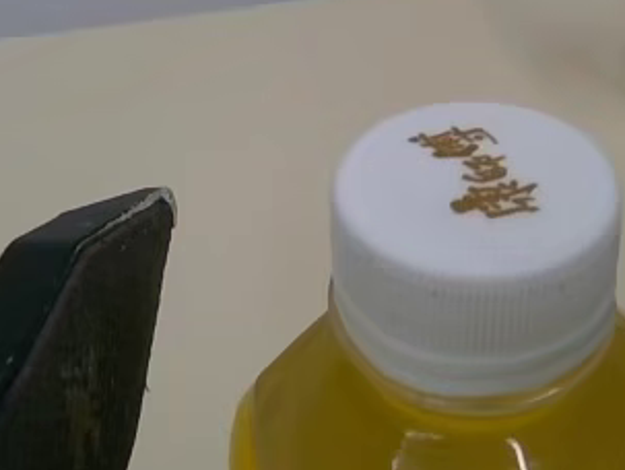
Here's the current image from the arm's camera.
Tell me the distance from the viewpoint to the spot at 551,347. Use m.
about 0.08 m
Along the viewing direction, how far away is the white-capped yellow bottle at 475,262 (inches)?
about 3 in
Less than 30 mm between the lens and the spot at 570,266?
no
